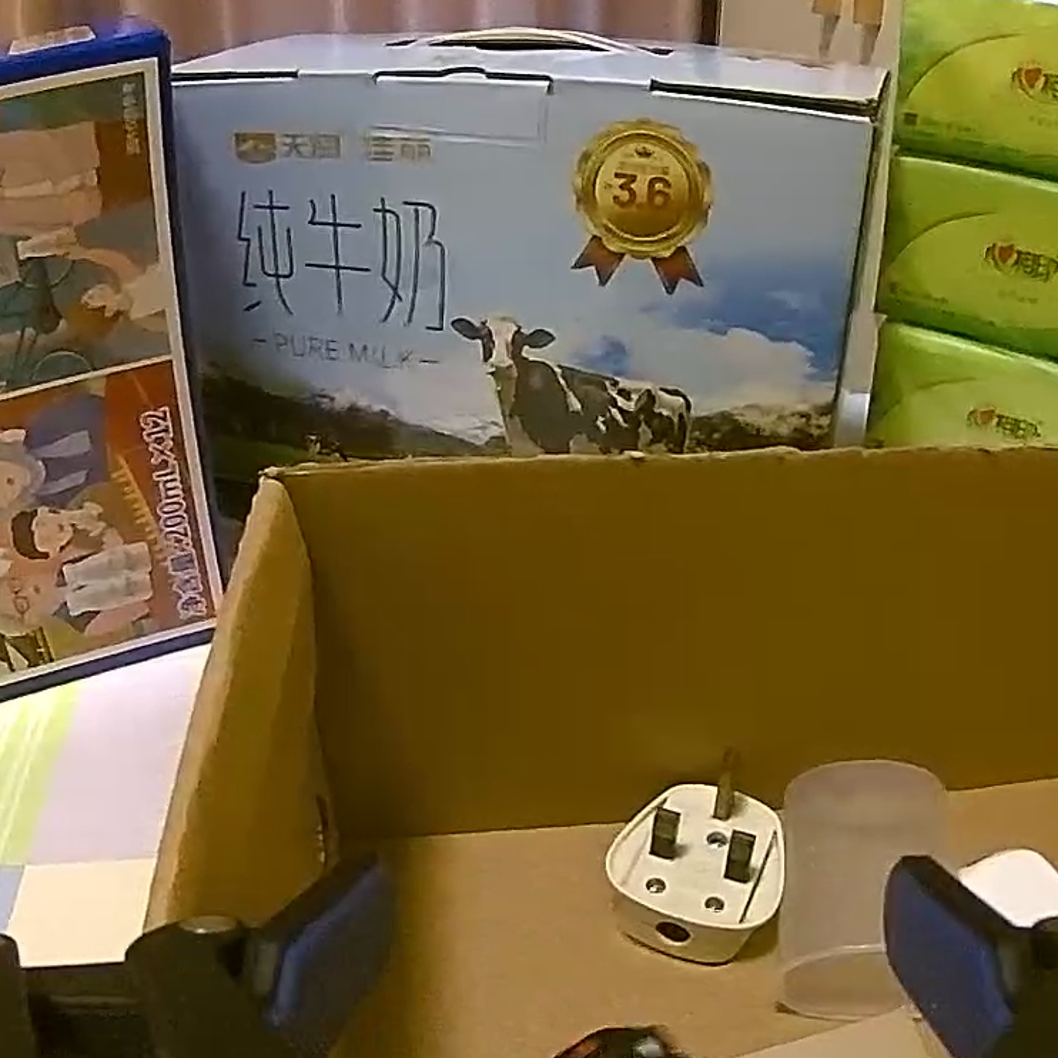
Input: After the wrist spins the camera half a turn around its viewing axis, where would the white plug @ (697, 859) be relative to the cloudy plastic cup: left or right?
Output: Right
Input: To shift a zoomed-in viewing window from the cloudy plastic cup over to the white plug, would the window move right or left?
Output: Left
